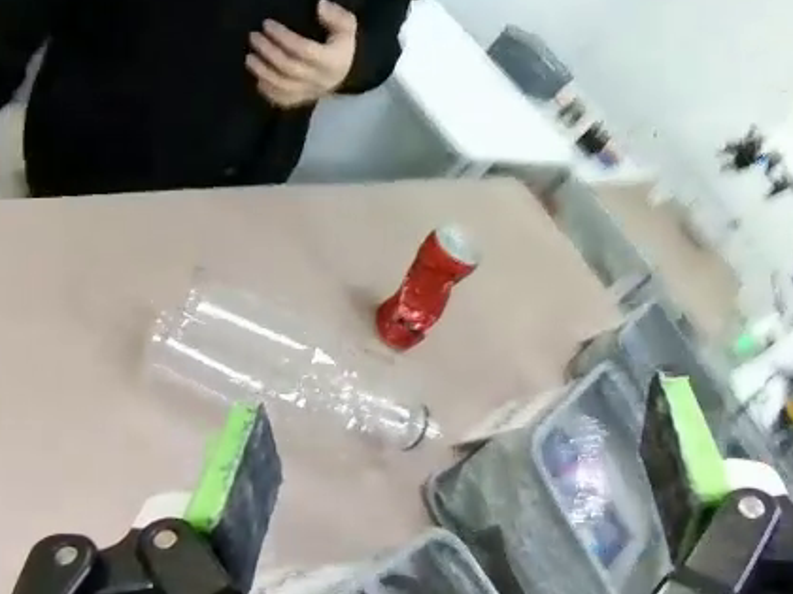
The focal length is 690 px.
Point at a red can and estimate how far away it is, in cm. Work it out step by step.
Position in the image: (427, 291)
Edges: (386, 342), (463, 235)
Size in the image = √((463 - 386)² + (342 - 235)²) = 132 px
Actual size ≈ 12.6 cm
Depth = focal length · actual size / size in the image = 690 · 12.6 / 132 = 65.9 cm
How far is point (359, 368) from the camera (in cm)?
60.0
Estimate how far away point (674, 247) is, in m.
2.065
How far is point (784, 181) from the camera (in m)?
1.700
